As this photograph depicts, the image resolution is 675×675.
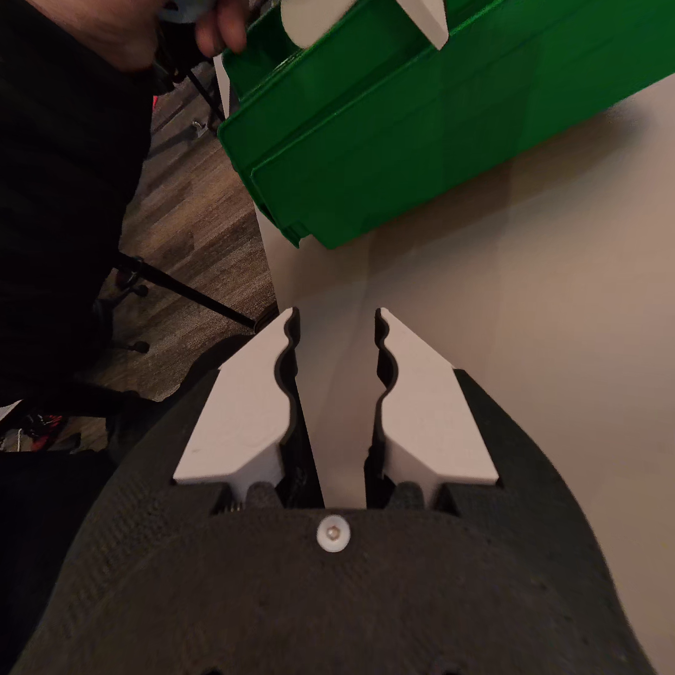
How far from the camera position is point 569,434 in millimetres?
170

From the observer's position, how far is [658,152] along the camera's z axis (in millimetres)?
194

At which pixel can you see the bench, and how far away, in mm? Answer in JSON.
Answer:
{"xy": [511, 328], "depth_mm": 200}

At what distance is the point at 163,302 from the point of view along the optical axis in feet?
5.26

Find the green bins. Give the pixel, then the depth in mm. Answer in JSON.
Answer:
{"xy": [402, 139], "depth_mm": 178}

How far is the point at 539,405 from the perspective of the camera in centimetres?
18.0

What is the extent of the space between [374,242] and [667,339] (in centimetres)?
21.1

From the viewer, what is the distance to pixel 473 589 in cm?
4.3

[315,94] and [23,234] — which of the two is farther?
[23,234]

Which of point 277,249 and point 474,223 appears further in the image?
point 277,249

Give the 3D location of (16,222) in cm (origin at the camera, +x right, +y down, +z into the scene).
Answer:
(-20.3, -7.2, 17.9)

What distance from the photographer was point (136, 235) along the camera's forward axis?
2.00 metres

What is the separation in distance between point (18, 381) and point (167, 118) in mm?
3074

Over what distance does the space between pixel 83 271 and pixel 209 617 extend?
285mm

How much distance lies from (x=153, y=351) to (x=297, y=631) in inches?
69.26

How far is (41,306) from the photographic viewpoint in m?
0.22

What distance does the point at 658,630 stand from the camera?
134 mm

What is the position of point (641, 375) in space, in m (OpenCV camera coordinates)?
(0.176, 0.022, 0.164)

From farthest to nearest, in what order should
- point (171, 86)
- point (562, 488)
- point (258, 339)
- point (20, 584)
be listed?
point (171, 86)
point (20, 584)
point (258, 339)
point (562, 488)
